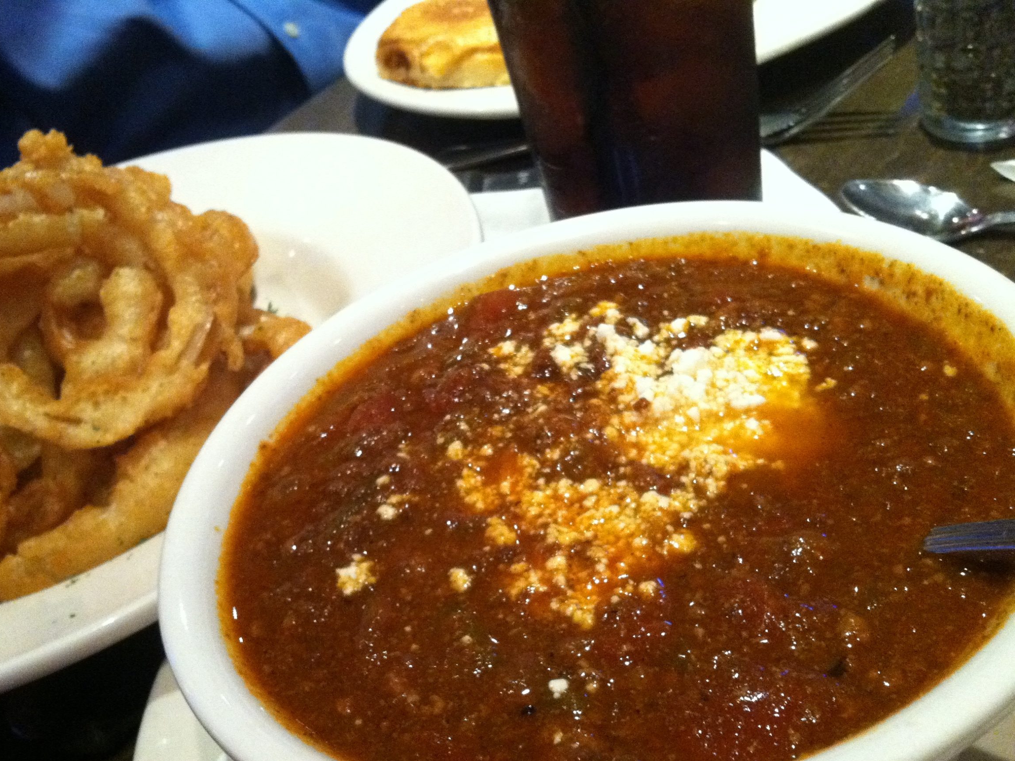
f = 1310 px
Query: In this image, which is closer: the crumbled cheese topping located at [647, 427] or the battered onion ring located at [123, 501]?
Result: the crumbled cheese topping
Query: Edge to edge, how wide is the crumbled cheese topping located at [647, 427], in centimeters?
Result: 4.2 centimeters
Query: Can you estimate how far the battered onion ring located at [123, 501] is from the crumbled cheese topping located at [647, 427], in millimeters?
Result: 116 millimeters
